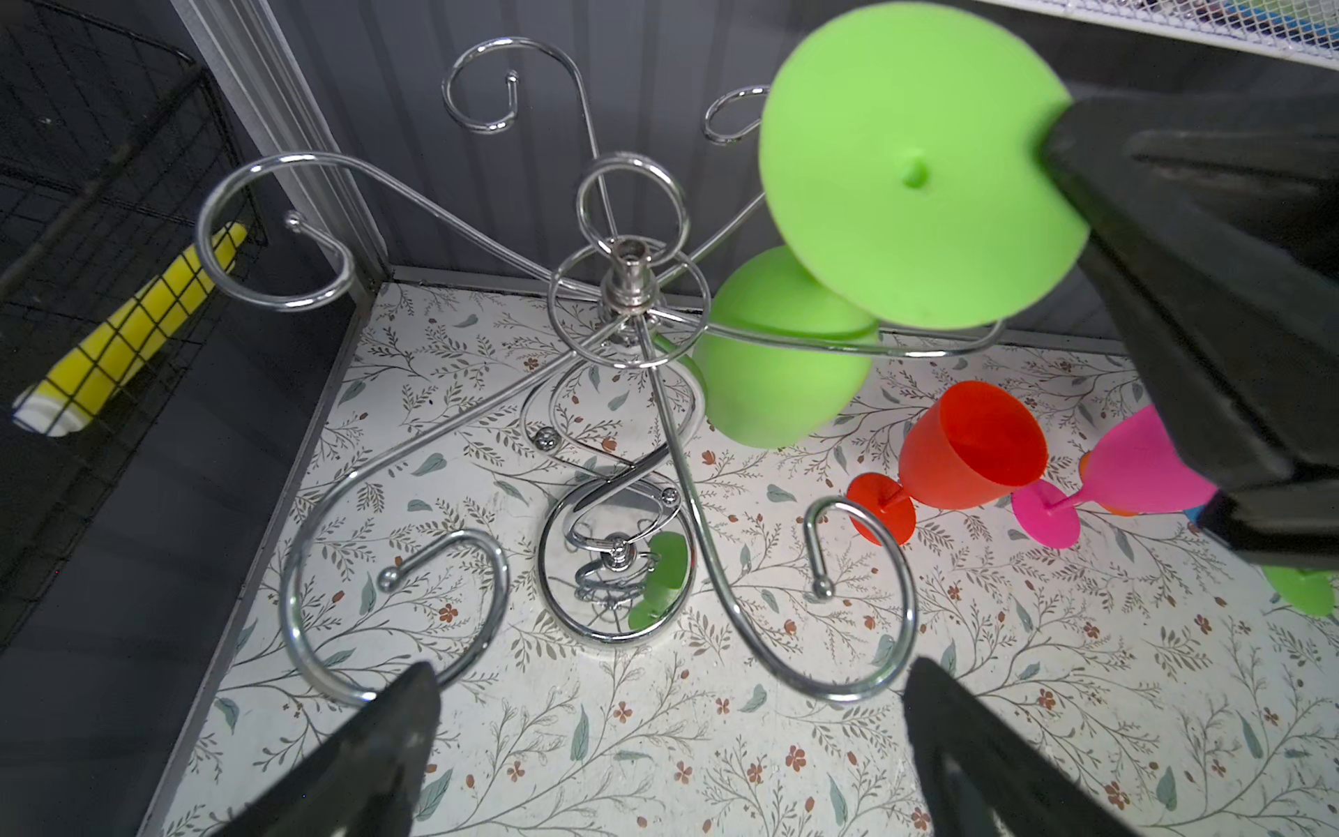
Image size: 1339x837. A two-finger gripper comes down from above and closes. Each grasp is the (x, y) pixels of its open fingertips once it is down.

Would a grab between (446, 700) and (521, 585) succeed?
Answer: Yes

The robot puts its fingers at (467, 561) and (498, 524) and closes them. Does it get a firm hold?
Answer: Yes

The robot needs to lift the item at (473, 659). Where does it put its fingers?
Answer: [[472, 571], [506, 526]]

